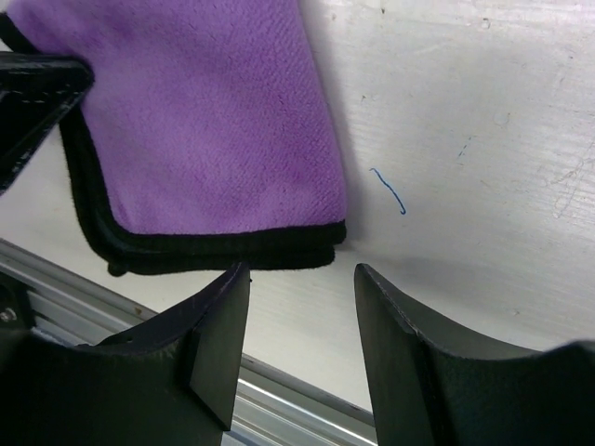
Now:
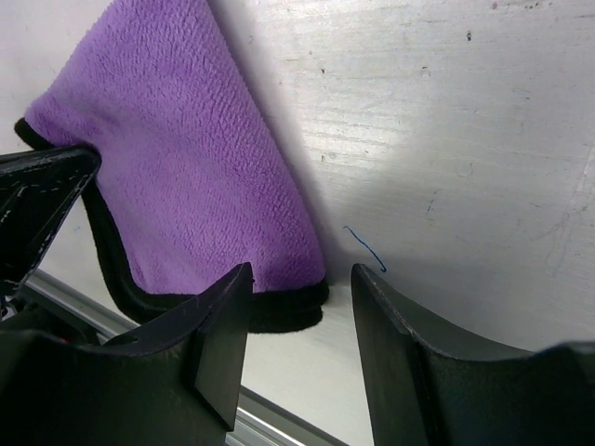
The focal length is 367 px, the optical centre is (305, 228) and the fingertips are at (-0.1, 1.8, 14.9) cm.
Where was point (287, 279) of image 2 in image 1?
[313, 214]
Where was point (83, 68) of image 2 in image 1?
out of view
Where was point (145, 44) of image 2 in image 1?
out of view
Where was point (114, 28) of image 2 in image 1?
out of view
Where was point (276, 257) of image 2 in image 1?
[301, 194]
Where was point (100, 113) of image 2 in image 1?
[116, 20]
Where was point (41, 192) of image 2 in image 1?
[23, 102]
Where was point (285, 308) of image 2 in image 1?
[309, 242]
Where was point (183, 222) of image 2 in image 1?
[197, 153]
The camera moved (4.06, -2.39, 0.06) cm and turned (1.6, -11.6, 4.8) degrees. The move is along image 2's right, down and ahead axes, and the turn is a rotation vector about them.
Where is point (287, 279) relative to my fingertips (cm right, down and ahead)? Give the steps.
In image 1: (313, 214)
Lens distortion: small
With the camera's turn undone = (313, 214) rotated by (-1.6, 11.6, -4.8) degrees = (388, 220)
Shift in x = 388 - 287 = 101 px
Pixels from centre = 388 - 305 = 83 px
Depth = (focal length * move right - pixels from centre * move ahead) / shift = (367 * 4.06 - 83 * 0.06) / 101 = (1490.02 - 4.98) / 101 = 1485.04 / 101 = 14.7 cm
Right of the camera = (x - centre x) * depth / focal length = (287 - 305) * 14.7 / 367 = -0.7 cm
Down from the camera = (y - centre y) * depth / focal length = (279 - 228) * 14.7 / 367 = 2.0 cm
From the fingertips = (right, down, depth) - fingertips = (-0.7, 2.0, 14.7) - (-0.1, 1.8, 14.9) = (-0.6, 0.2, -0.2) cm
Would the fingertips close on that exact spot? yes
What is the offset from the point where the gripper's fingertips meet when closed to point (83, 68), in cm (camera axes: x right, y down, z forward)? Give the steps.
In image 1: out of view, so can't triangulate
Depth ~ 15.1 cm
Right of the camera ~ -9.3 cm
Down from the camera ~ -6.7 cm
From the fingertips = (right, down, depth) - fingertips = (-9.3, -6.7, 15.1) - (-0.1, 1.8, 14.9) = (-9.2, -8.5, 0.2) cm
Would the fingertips close on that exact spot? no
